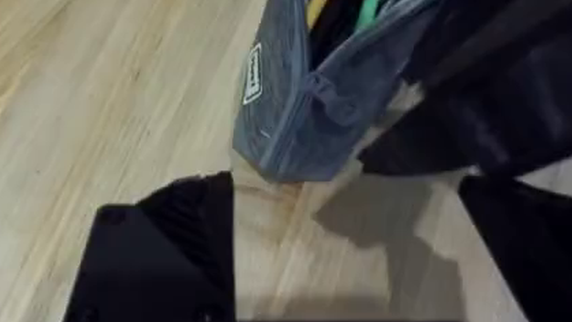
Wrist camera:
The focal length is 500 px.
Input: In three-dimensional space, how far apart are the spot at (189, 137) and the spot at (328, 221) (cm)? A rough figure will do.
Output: 11 centimetres
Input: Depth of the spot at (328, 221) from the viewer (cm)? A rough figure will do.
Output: 34 centimetres
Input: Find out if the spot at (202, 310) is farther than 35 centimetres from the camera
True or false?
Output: false
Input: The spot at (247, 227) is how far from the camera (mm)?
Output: 334 millimetres
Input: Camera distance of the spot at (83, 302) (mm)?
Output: 142 millimetres
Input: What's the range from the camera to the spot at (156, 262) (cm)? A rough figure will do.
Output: 16 centimetres
